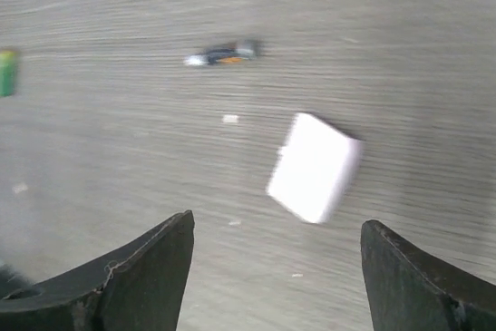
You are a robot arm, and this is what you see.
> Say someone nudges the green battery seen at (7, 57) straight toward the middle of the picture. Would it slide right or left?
right
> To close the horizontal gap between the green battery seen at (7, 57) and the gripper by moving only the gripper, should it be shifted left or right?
left
